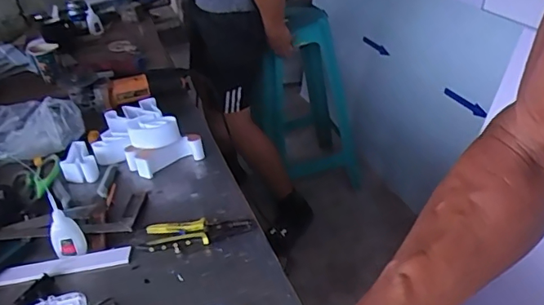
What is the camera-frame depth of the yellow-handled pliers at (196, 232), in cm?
78.2
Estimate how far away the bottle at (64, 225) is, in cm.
75.4
